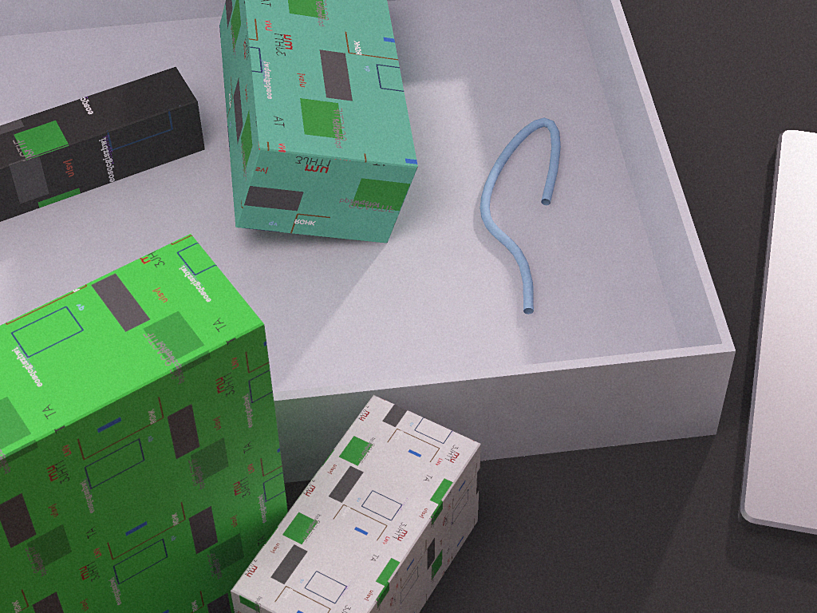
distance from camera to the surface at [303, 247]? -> ~987 mm.
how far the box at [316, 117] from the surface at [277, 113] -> ~24 mm.
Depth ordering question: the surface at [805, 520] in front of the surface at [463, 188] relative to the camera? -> Yes.
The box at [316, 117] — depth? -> ~944 mm.
